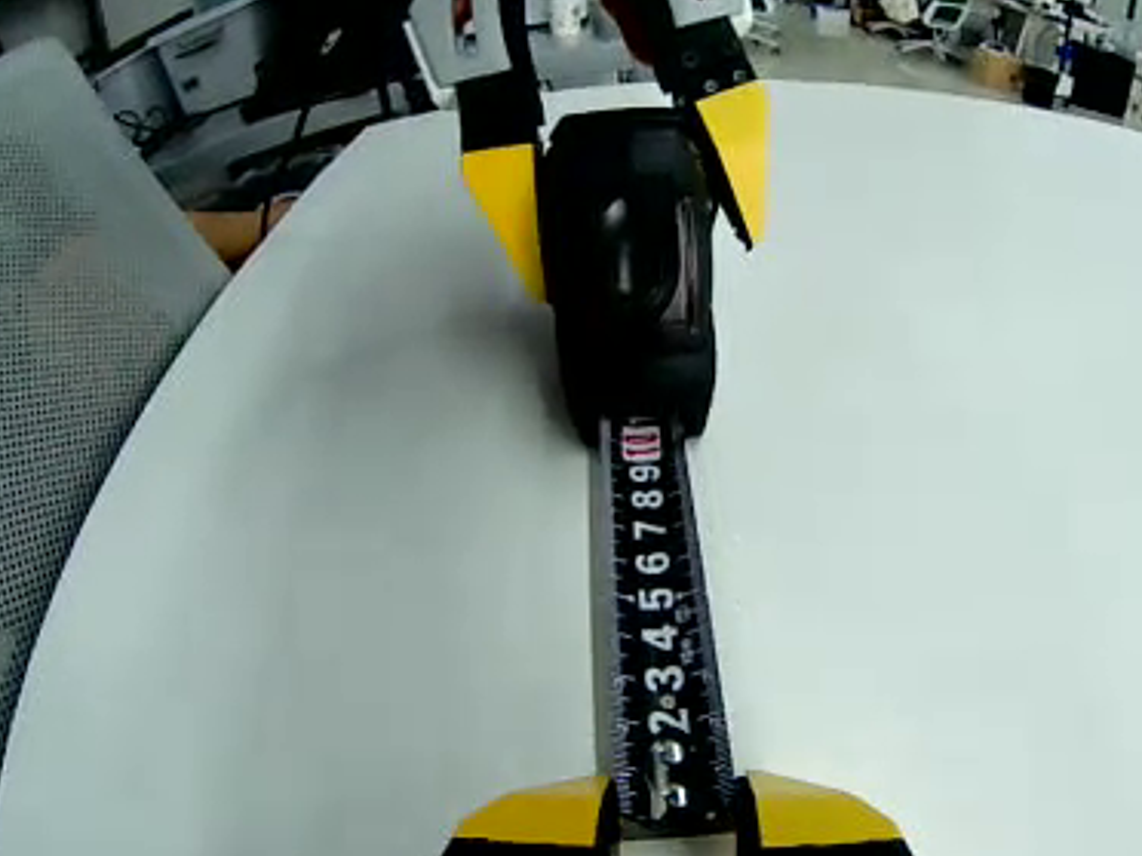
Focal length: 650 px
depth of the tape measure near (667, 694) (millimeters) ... 125
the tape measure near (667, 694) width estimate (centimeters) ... 2.2
